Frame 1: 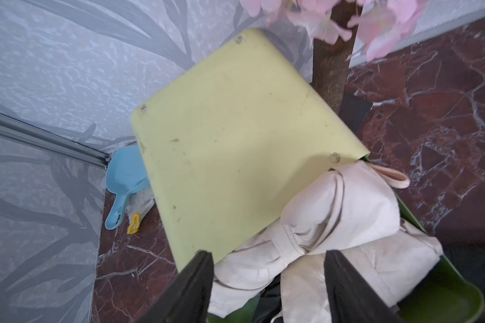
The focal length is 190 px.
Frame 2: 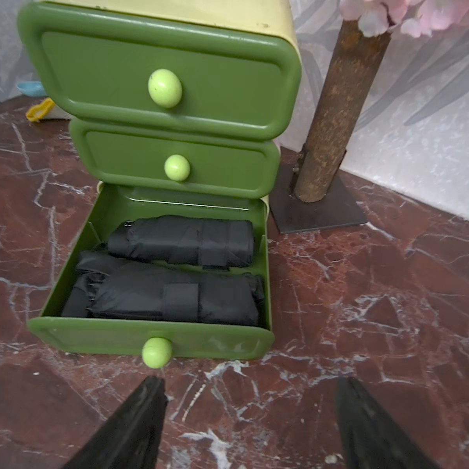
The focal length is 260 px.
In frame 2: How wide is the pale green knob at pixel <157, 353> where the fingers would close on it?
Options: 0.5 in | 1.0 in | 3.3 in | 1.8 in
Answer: 1.0 in
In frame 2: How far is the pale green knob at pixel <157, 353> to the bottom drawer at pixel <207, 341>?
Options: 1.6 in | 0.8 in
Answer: 1.6 in
